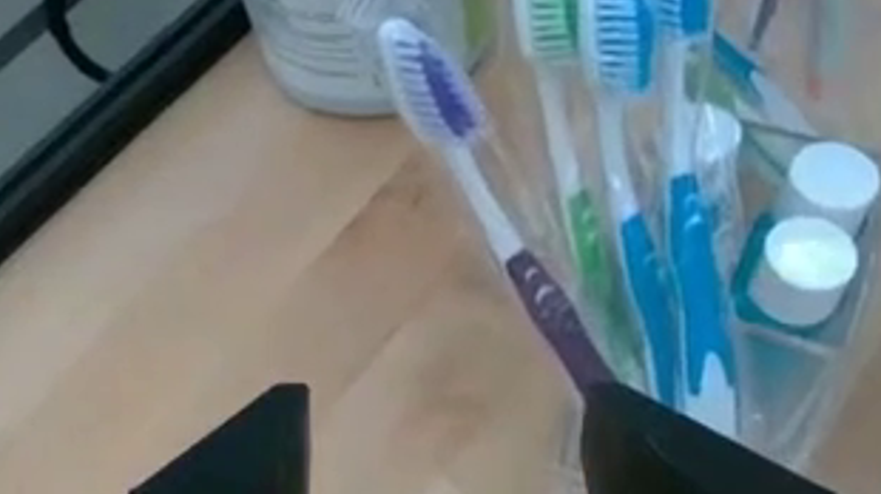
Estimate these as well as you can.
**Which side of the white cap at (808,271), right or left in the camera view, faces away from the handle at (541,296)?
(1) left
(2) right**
(2) right

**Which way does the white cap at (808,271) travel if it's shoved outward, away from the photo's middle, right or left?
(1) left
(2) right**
(2) right

